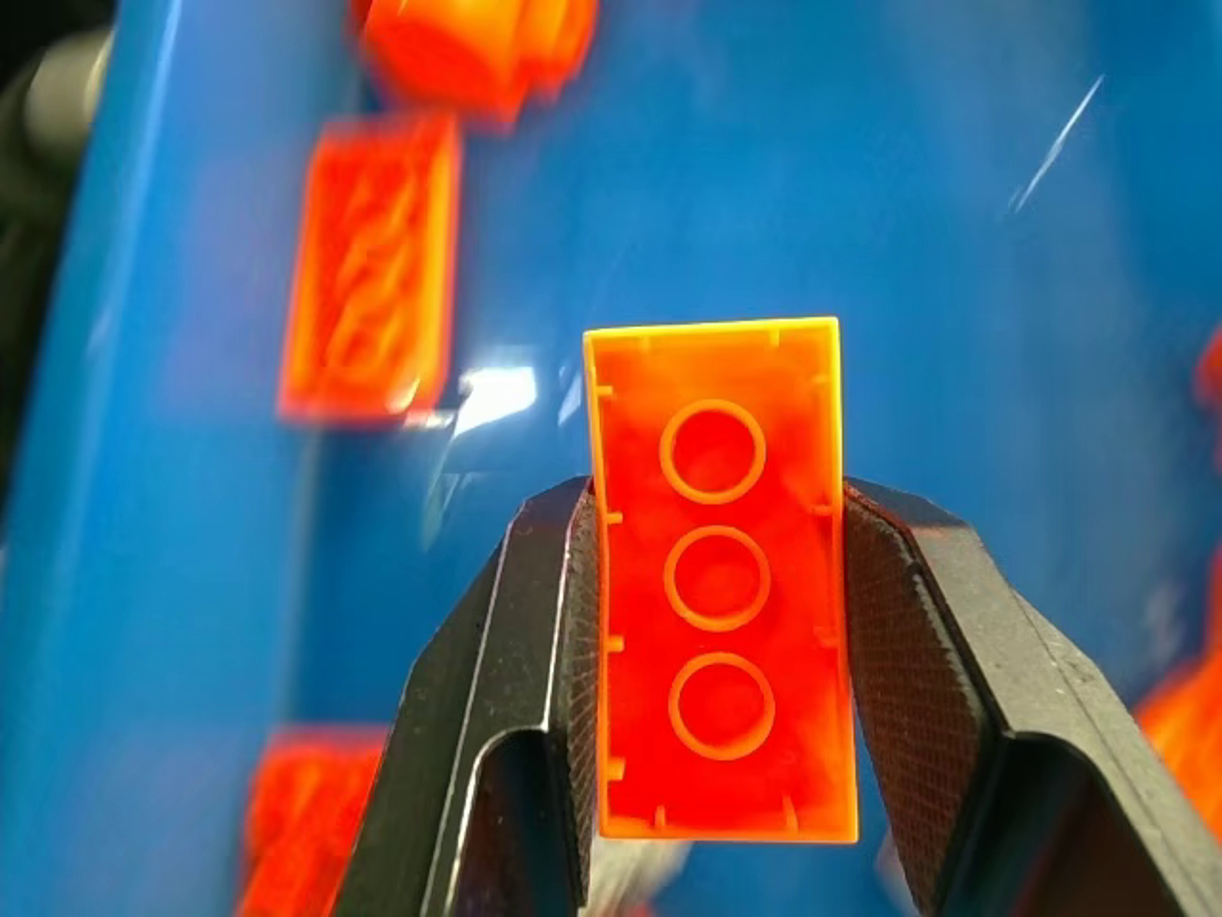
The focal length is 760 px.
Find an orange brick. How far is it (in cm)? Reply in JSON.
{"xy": [715, 419], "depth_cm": 9.6}
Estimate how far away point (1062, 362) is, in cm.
17.2
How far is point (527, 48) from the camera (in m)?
0.18
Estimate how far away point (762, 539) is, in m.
0.09
